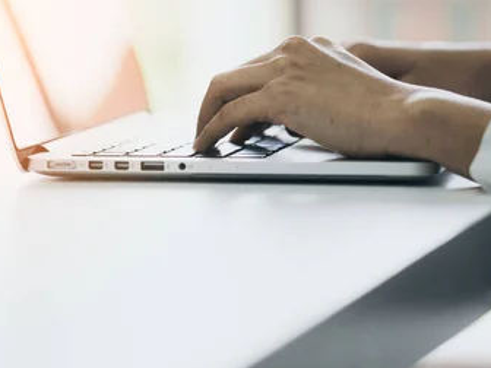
Depth comparison of the spot at pixel [412, 272] and the spot at pixel [335, 168]: the farther is the spot at pixel [335, 168].
The laptop keyboard near [186, 149] sits 0.914 meters from the camera.
The spot at pixel [205, 175] has a depth from the camera of 0.849 meters.
The distance between the lens and the spot at pixel [357, 78] is 0.882 meters.
